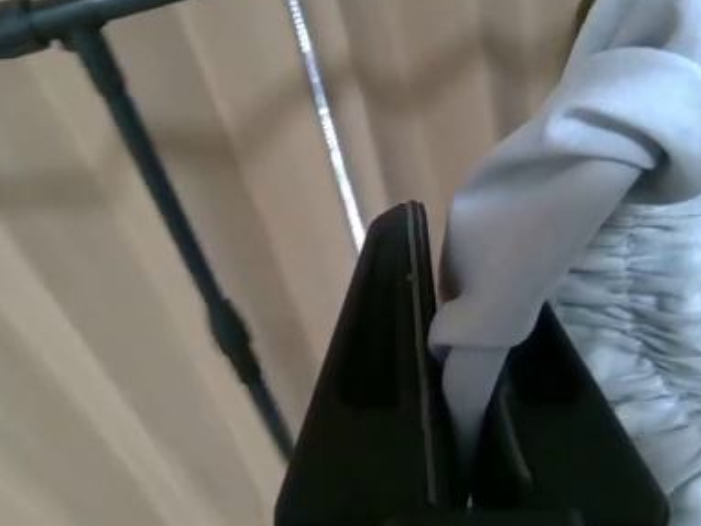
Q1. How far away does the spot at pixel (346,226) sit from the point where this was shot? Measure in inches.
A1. 31.4 inches.

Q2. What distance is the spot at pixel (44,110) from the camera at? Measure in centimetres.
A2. 67.1 centimetres.

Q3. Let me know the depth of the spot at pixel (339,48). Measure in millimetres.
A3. 645 millimetres.

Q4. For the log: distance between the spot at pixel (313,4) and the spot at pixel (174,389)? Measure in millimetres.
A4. 626 millimetres.

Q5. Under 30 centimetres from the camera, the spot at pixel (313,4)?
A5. No.

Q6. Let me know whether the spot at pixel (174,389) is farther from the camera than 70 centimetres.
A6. Yes.

